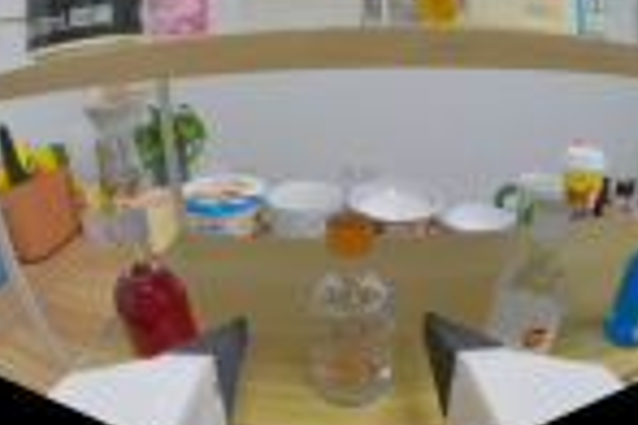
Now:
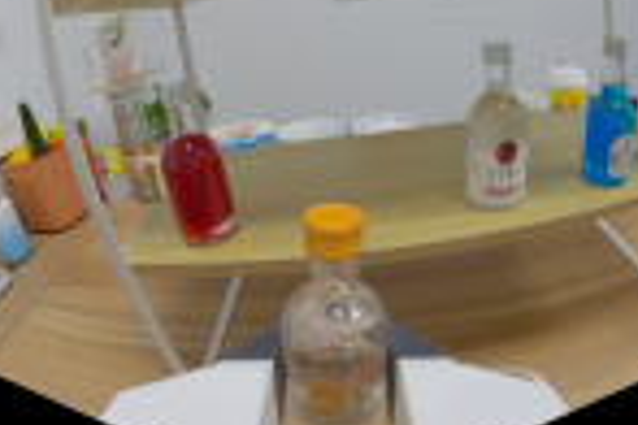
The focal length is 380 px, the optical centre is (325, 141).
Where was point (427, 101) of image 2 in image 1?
[429, 152]
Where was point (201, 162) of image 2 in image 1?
[160, 306]
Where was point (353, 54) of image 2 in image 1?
[359, 96]
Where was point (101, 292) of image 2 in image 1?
[67, 345]
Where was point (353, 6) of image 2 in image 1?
hidden
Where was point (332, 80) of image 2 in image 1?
[334, 121]
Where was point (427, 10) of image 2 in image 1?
hidden
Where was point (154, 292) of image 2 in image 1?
hidden
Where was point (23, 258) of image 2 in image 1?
out of view
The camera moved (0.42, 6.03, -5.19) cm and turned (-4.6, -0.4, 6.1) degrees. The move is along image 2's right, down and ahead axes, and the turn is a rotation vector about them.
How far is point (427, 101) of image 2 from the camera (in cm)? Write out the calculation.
In image 1: (429, 152)
Lens distortion: small
With the camera's turn undone = (429, 152) rotated by (4.6, 0.4, -6.1) degrees = (431, 110)
Shift in y = 110 - 101 = 9 px, too small to triangulate
Estimated depth ≈ 204.5 cm
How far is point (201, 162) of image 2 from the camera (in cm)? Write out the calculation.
In image 1: (160, 306)
Lens distortion: too large to triangulate
Estimated depth ≈ 20.9 cm
